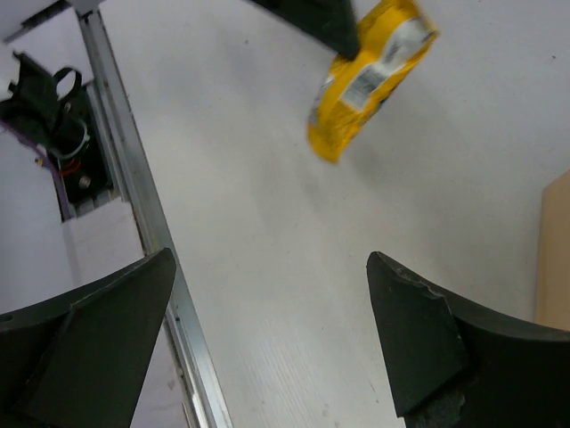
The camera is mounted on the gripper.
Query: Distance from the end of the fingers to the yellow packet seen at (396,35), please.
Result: 7.3 inches
